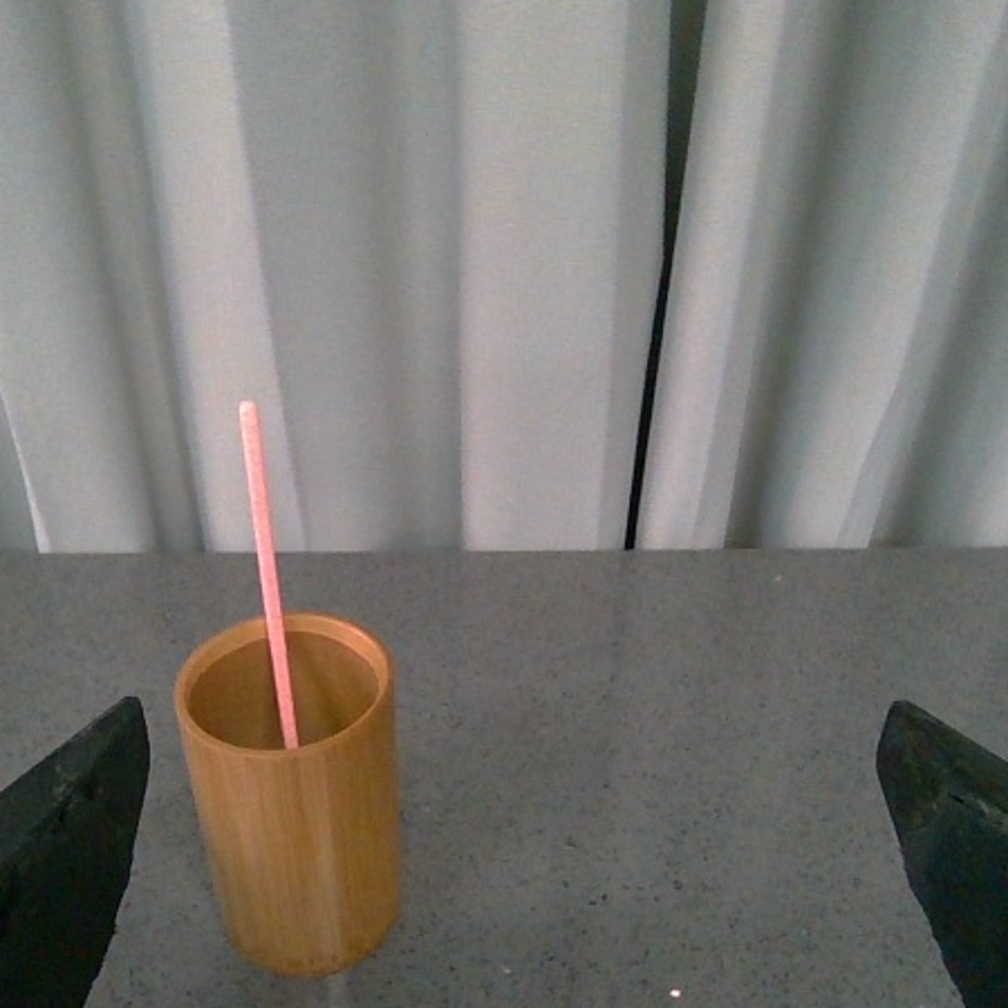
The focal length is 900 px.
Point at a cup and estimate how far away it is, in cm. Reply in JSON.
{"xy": [299, 820], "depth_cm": 31.5}
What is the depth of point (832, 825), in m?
0.43
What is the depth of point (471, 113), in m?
0.51
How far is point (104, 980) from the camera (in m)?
0.37
